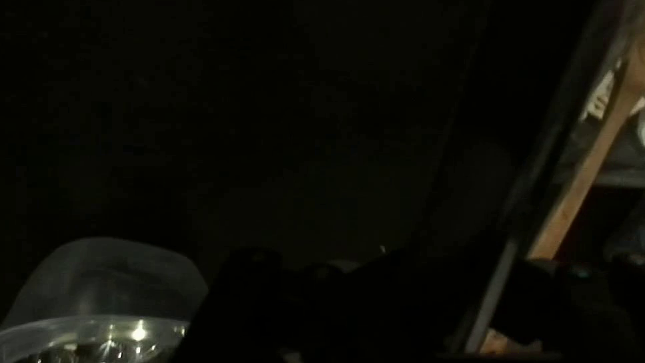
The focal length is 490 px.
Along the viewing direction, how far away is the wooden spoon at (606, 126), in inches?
9.4 inches.

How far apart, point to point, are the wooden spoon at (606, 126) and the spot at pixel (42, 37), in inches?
10.5 inches.

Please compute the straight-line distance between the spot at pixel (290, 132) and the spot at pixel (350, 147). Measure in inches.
1.6 inches.

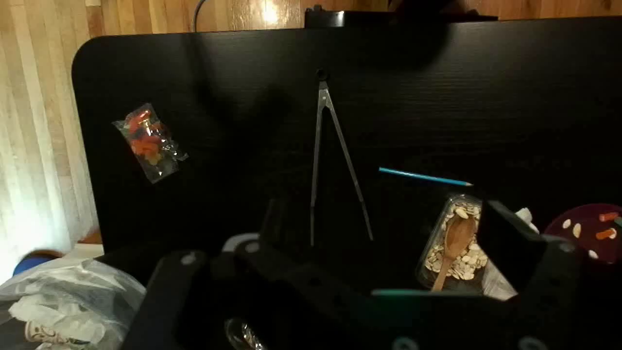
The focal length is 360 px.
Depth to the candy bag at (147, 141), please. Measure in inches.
27.4 inches.

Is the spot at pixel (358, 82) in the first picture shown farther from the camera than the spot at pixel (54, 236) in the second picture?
No.

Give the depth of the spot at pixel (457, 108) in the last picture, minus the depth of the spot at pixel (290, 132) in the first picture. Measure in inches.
12.9 inches.

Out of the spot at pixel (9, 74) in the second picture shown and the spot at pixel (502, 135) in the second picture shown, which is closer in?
The spot at pixel (502, 135) in the second picture shown.

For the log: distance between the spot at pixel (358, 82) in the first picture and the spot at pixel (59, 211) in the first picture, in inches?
7.6 inches.

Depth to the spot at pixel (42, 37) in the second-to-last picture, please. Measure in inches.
8.6 inches.

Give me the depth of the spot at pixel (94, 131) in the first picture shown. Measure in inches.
10.3 inches.

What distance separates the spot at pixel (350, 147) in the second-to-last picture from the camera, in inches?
12.0 inches.

